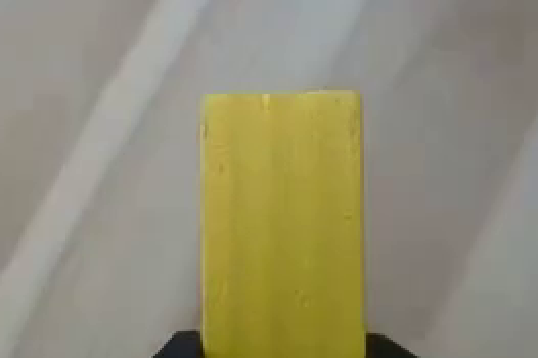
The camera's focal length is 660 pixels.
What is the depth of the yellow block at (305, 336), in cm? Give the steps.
True span ≈ 2.3 cm
Edges: (203, 336), (365, 336)
Apparent span = 365 - 203 = 162 px
Distance from the camera = focal length · true span / apparent span = 660 · 2.3 / 162 = 9.4 cm
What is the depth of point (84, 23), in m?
0.159
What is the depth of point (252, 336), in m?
0.096
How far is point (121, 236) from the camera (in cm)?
15.2
